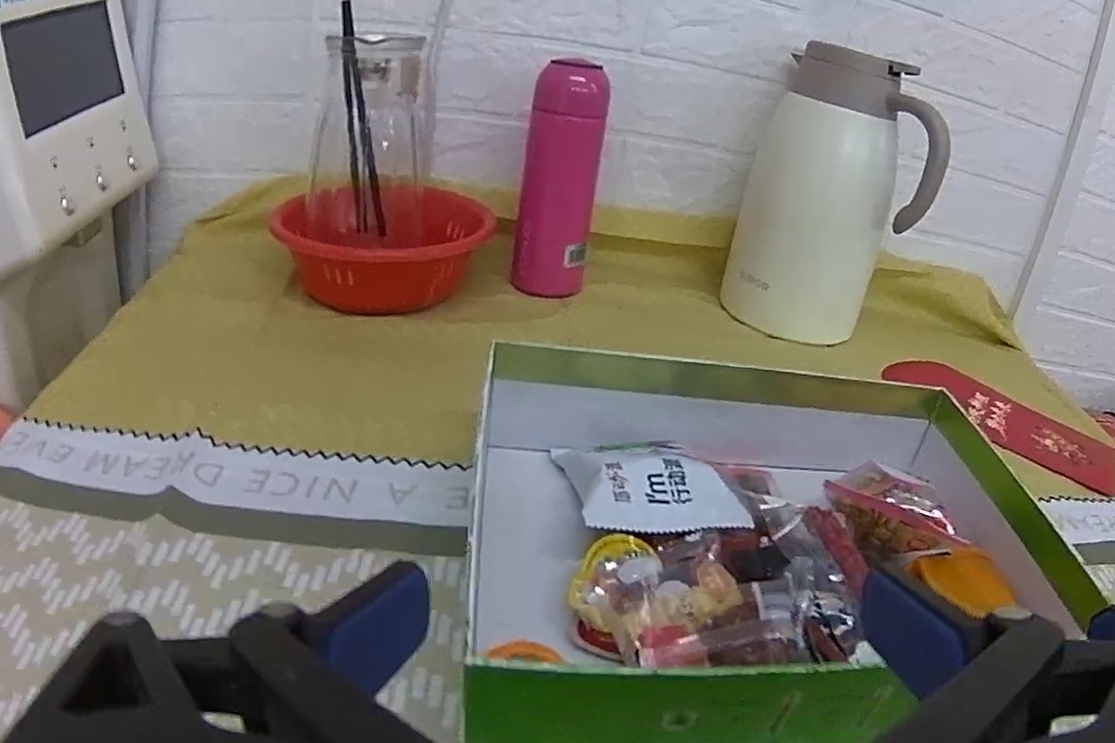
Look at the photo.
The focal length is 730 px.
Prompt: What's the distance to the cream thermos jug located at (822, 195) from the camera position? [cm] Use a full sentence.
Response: In this image, the depth of the cream thermos jug located at (822, 195) is roughly 57.6 cm.

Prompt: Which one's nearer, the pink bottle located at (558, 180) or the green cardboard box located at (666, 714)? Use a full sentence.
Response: Of the pink bottle located at (558, 180) and the green cardboard box located at (666, 714), the lower depth value goes to the green cardboard box.

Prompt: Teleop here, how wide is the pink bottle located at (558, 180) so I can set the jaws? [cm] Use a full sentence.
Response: The breadth of the pink bottle located at (558, 180) is about 6.2 cm.

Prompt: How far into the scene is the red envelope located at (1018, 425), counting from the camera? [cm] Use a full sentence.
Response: The red envelope located at (1018, 425) has a depth from the camera of 57.3 cm.

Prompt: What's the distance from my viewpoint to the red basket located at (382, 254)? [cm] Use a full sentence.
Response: Looking through the camera, the red basket located at (382, 254) is about 47.4 cm away.

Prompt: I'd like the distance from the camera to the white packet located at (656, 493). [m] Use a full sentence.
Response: The white packet located at (656, 493) lies at roughly 0.342 m from the camera.

